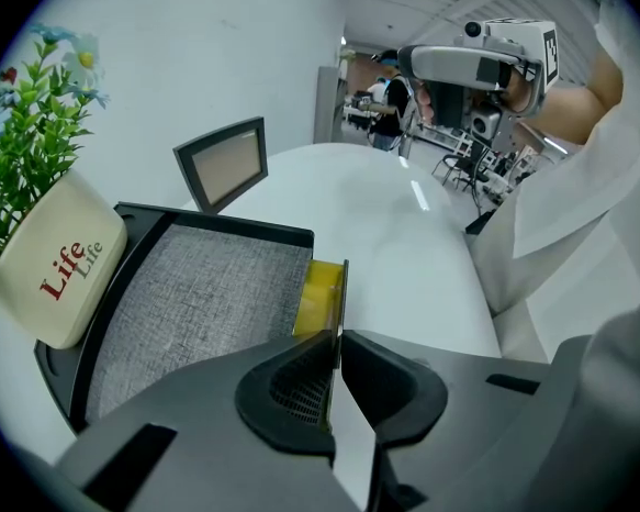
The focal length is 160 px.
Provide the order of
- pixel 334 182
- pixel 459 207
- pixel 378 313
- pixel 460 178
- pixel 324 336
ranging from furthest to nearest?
pixel 460 178, pixel 459 207, pixel 334 182, pixel 378 313, pixel 324 336

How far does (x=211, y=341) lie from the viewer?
0.086m

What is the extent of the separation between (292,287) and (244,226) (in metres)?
0.062

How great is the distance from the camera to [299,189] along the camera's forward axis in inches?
11.34

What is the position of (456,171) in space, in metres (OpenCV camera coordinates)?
(2.489, -1.548, 2.277)

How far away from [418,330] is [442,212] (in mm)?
259

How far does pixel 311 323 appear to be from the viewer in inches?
6.28

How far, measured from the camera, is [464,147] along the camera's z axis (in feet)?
7.779

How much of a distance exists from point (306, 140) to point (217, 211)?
97.9cm

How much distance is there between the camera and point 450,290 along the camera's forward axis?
185 mm

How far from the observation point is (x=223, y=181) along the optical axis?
0.221 m

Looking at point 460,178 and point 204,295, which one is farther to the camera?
point 460,178

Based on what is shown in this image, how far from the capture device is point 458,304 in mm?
173

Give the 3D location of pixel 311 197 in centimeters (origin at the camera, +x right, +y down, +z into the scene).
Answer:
(-1.6, -10.2, 27.7)

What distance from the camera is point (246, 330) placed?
93 millimetres

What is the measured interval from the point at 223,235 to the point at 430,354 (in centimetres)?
23.3

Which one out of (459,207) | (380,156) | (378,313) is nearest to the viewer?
(378,313)

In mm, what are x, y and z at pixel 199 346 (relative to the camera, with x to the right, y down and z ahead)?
(-74, 55, 83)

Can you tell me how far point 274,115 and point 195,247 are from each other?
0.641 m

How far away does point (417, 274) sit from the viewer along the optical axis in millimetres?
199

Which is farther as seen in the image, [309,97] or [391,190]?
[309,97]

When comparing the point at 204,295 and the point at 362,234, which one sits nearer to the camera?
the point at 204,295

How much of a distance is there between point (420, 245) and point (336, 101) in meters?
1.206
